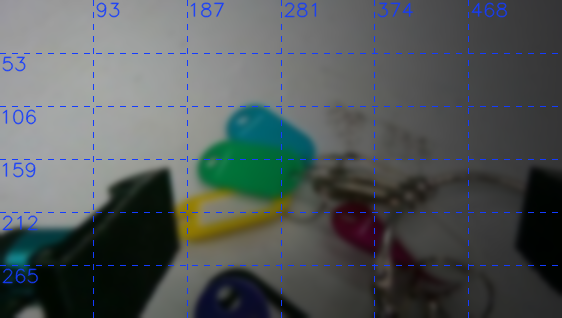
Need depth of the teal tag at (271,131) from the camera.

6.3 inches

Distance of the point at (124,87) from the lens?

7.8 inches

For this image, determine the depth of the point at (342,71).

7.2 inches

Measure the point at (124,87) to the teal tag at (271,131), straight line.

3.6 inches

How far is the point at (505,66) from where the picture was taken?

6.6 inches

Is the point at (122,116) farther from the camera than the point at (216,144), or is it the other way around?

the point at (122,116)

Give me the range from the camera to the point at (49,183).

6.6 inches

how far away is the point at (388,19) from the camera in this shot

7.9 inches

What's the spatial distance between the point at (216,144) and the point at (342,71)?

2.9 inches

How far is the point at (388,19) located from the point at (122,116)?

5.9 inches

